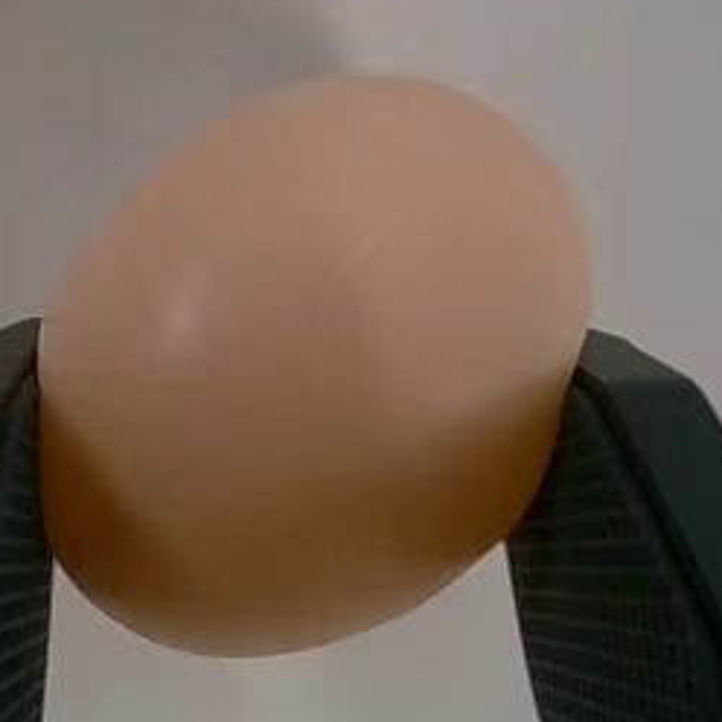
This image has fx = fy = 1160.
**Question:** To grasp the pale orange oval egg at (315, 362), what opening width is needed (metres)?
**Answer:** 0.037 metres

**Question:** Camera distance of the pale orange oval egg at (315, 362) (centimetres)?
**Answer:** 7.4 centimetres

